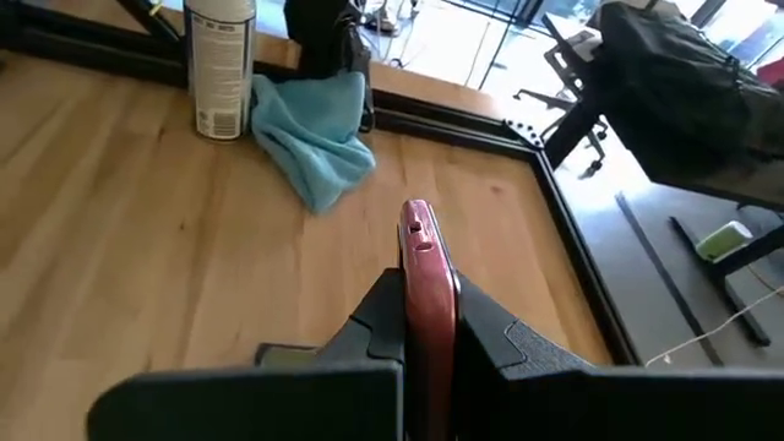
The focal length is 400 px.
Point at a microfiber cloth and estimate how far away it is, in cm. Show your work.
Pixel: (306, 114)
Endpoints: (262, 147), (356, 135)
Apparent span = √((356 - 262)² + (147 - 135)²) = 95 px
True span ≈ 12.0 cm
Depth = focal length · true span / apparent span = 400 · 12.0 / 95 = 50.5 cm
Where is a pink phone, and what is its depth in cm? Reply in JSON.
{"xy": [431, 281], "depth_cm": 8.1}
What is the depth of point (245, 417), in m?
0.035
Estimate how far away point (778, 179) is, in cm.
104.6
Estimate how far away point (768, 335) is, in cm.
187.7
